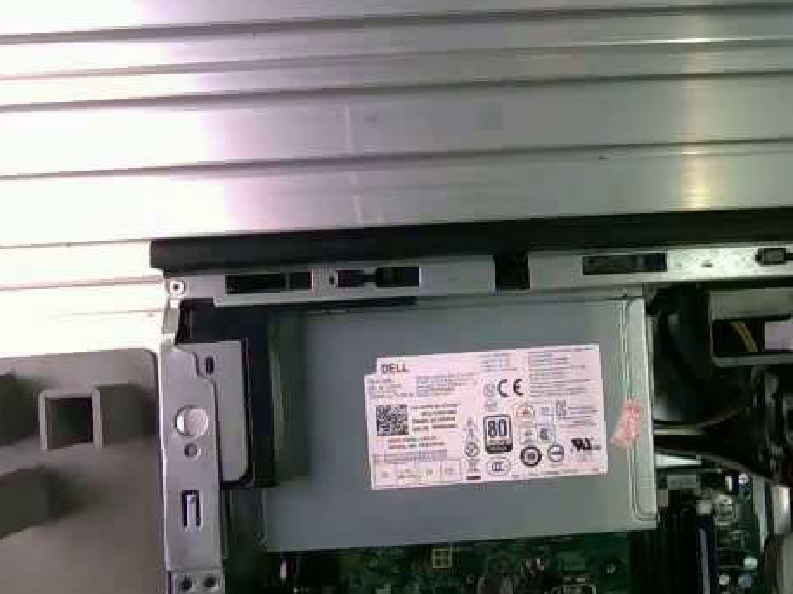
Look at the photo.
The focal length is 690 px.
Prompt: Find the distance between the labelled power-supply box and the camera. Round it. Spell it out.
Response: twenty-two centimetres

Prompt: gripper aperture needed for the labelled power-supply box? Round it. Spell it out.
Response: eight centimetres

Prompt: Depth reading at the green motherboard? Round it. Spell it out.
Response: thirty-six centimetres

